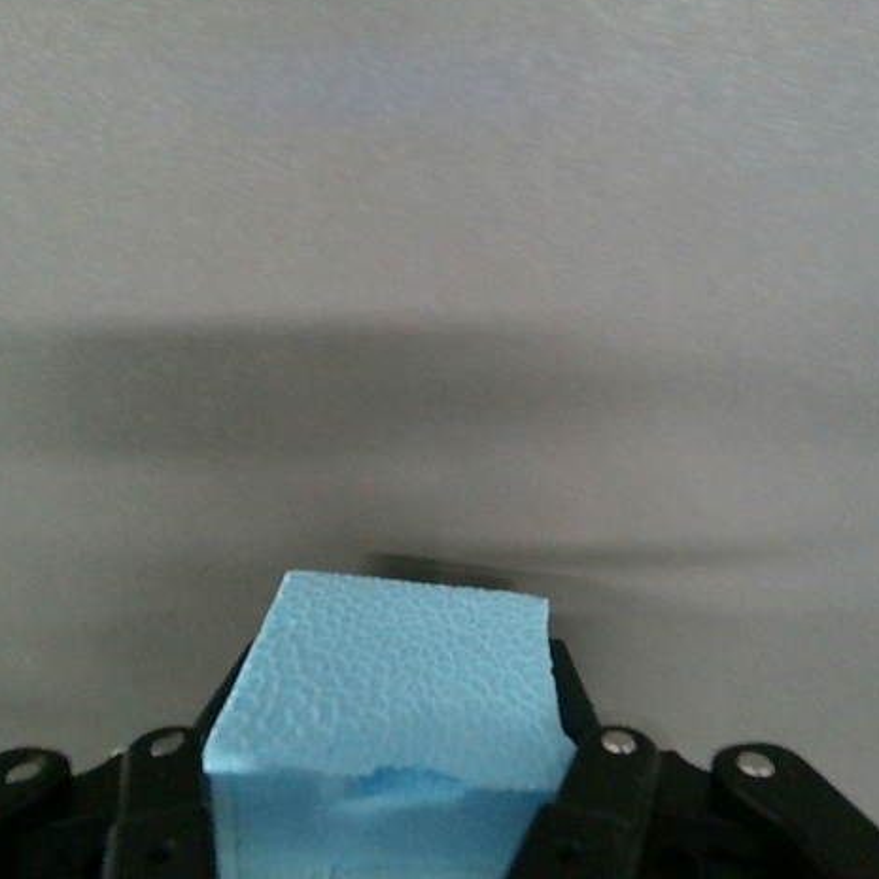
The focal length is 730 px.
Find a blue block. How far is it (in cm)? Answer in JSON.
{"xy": [386, 745], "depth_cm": 11.1}
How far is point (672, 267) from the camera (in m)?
0.151
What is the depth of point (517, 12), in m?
0.139
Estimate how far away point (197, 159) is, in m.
0.151
